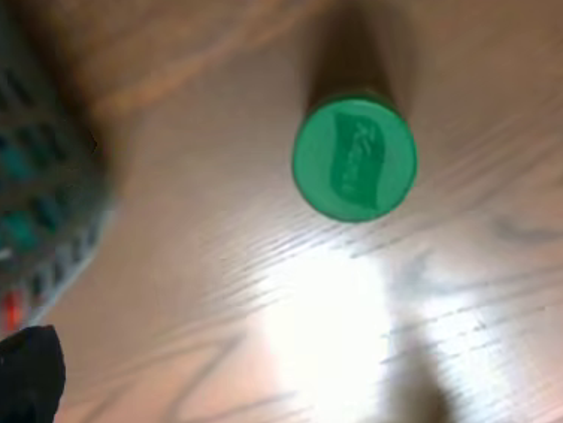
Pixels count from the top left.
Could you figure out which of the point at <450, 30> and the point at <347, 130> is farther away?
Between the point at <450, 30> and the point at <347, 130>, the more distant from the lens is the point at <450, 30>.
Which of these is closer to the viewer: the point at <206, 56> or the point at <138, 331>?
Between the point at <138, 331> and the point at <206, 56>, the nearer to the camera turns out to be the point at <206, 56>.
Distance between the point at <450, 30> and the point at <347, 130> please
The estimated distance from the point at <347, 130> to the point at <450, 30> is 4.6 inches.
Which is further off, the point at <424, 85> or the point at <351, 401>?
As for the point at <424, 85> and the point at <351, 401>, the farther away is the point at <351, 401>.
Roughly how far is the point at <138, 331> from the point at <351, 401> in the actual scene?
The vector from the point at <138, 331> to the point at <351, 401> has a length of 7.0 inches.
